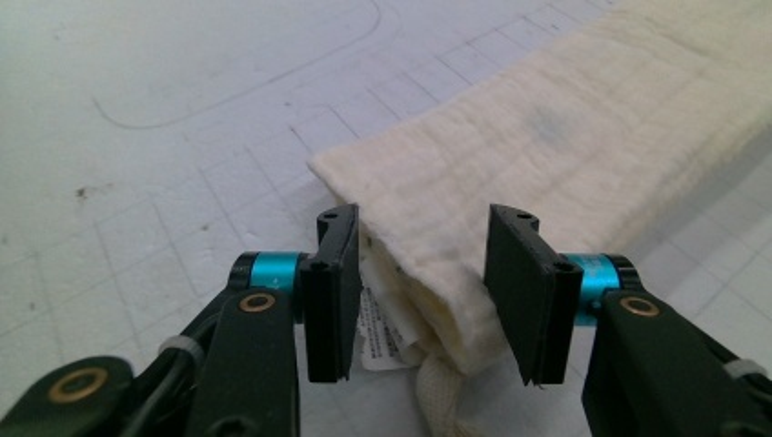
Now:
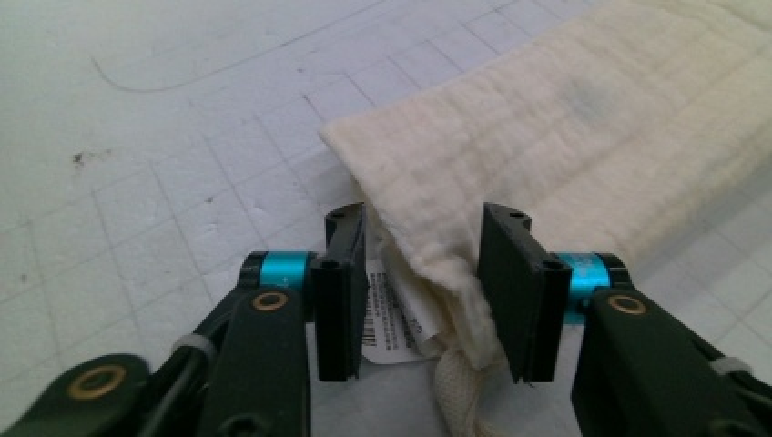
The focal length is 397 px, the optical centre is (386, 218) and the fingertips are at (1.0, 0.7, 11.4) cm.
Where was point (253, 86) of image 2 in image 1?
[244, 120]
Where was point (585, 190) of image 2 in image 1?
[559, 204]
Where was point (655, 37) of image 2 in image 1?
[607, 66]
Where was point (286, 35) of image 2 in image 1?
[274, 71]
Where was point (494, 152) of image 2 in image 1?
[470, 176]
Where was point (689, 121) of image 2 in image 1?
[643, 138]
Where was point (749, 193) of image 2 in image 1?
[696, 204]
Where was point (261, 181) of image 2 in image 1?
[253, 208]
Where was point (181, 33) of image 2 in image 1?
[175, 72]
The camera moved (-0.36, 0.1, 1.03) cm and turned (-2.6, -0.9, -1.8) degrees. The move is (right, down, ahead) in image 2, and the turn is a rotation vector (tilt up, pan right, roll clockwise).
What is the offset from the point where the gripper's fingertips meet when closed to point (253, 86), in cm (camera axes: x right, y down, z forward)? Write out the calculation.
In image 1: (244, 120)
Lens distortion: small
Without the rotation = (244, 120) rotated by (2.6, 0.9, 1.8) degrees = (253, 97)
Disparity in y = 97 - 86 = 11 px
Pixels from centre = 97 - 218 = -121 px
Depth = (focal length * move down - pixels from centre * move ahead) / disparity = (397 * 0.1 - (-121) * 1.03) / 11 = (39.7 - (-124.63)) / 11 = 164.33 / 11 = 14.9 cm
Right of the camera = (x - centre x) * depth / focal length = (253 - 386) * 14.9 / 397 = -5.0 cm
Down from the camera = (y - centre y) * depth / focal length = (86 - 218) * 14.9 / 397 = -5.0 cm
Offset = (right, down, depth) - fingertips = (-5.0, -5.0, 14.9) - (1.0, 0.7, 11.4) = (-6.0, -5.7, 3.5) cm
Between the fingers? no
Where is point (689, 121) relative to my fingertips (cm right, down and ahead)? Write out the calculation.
In image 1: (643, 138)
Lens distortion: small
Without the rotation = (643, 138) rotated by (2.6, 0.9, 1.8) degrees = (657, 127)
Disparity in x = 657 - 689 = -32 px
Pixels from centre = 657 - 386 = 271 px
Depth = (focal length * move right - pixels from centre * move ahead) / disparity = (397 * (-0.36) - 271 * 1.03) / (-32) = (-142.92 - 279.13) / (-32) = -422.05 / (-32) = 13.2 cm
Right of the camera = (x - centre x) * depth / focal length = (689 - 386) * 13.2 / 397 = 10.1 cm
Down from the camera = (y - centre y) * depth / focal length = (121 - 218) * 13.2 / 397 = -3.2 cm
Offset = (right, down, depth) - fingertips = (10.1, -3.2, 13.2) - (1.0, 0.7, 11.4) = (9.1, -3.9, 1.8) cm
Between the fingers? no
